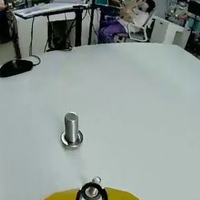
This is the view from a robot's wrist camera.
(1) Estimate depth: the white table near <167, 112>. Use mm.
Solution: 341 mm
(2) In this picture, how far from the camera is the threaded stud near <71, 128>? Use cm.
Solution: 20.2 cm
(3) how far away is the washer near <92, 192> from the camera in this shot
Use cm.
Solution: 10.7 cm
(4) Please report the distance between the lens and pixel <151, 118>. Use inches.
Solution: 12.4 in
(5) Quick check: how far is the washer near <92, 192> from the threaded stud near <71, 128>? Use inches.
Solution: 4.2 in
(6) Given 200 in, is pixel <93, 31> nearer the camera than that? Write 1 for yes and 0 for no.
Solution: 1
